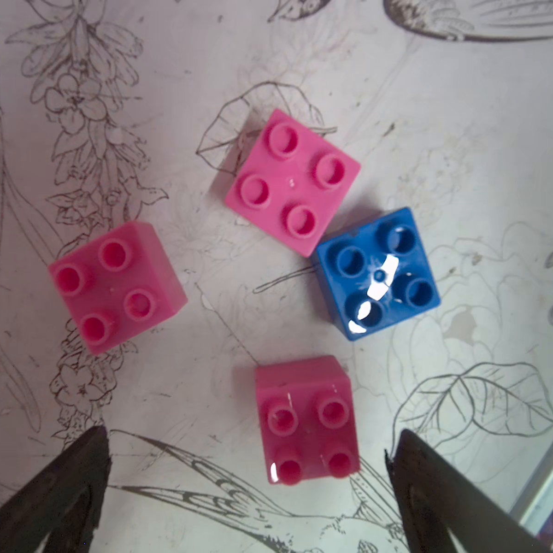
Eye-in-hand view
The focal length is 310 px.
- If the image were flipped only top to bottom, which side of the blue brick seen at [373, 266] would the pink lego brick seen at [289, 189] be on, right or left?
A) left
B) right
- A)
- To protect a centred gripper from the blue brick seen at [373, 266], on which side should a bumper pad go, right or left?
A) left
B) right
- B)
